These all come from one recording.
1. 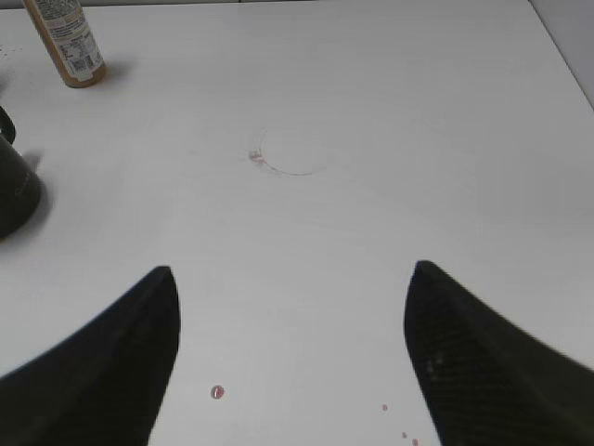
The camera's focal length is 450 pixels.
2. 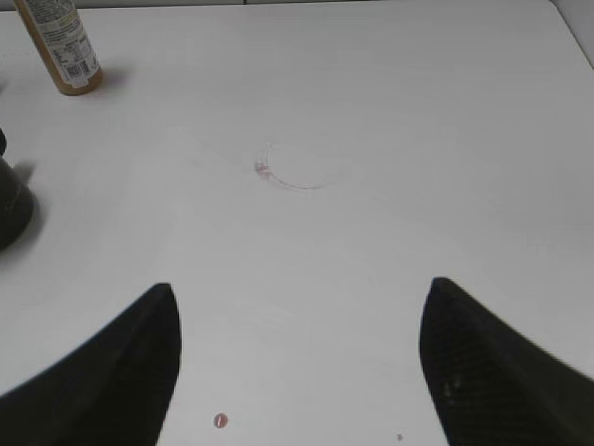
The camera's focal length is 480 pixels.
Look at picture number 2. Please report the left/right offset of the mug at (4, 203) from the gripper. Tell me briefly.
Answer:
Maybe 0.226 meters left.
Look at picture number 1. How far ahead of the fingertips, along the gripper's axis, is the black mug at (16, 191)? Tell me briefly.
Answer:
Roughly 0.259 meters.
